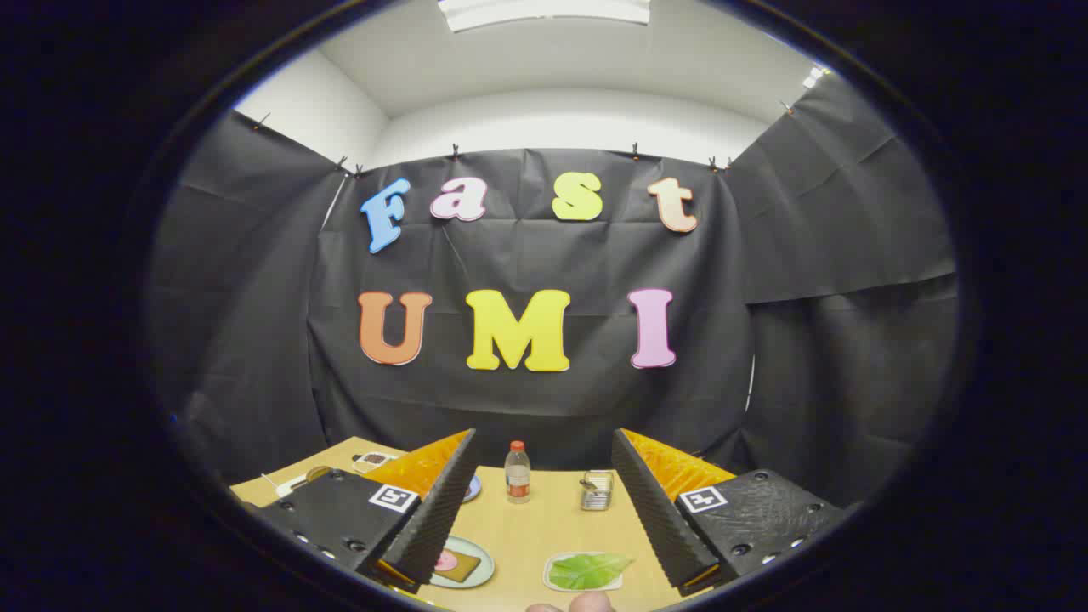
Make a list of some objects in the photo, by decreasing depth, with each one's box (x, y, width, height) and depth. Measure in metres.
- blue letter: [360, 178, 51, 75]; 0.966 m
- pink letter: [431, 177, 56, 44]; 0.959 m
- yellow letter: [552, 172, 51, 48]; 0.947 m
- black curtain: [309, 150, 442, 319]; 0.933 m
- yellow letter: [466, 290, 104, 81]; 0.922 m
- orange letter: [648, 178, 49, 55]; 0.916 m
- orange letter: [358, 292, 75, 74]; 0.915 m
- pink letter: [627, 288, 49, 81]; 0.893 m
- clear plastic bottle: [505, 440, 25, 64]; 0.545 m
- small metal tray: [579, 470, 35, 41]; 0.518 m

